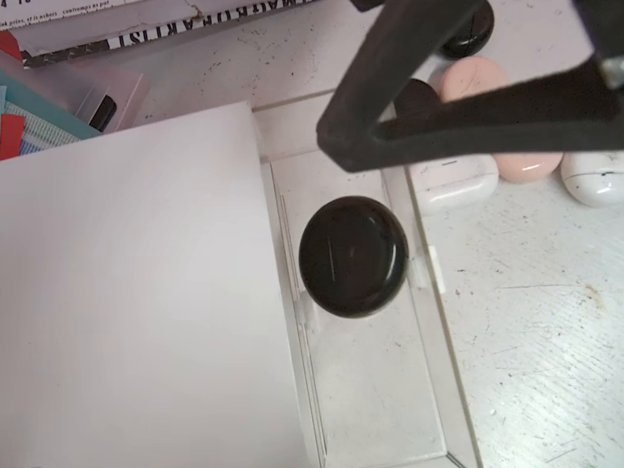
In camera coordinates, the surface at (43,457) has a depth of 14 cm.
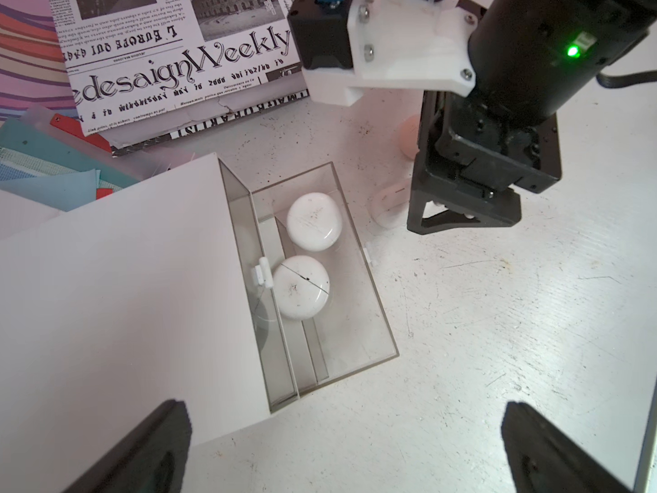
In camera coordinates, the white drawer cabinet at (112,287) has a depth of 20 cm.
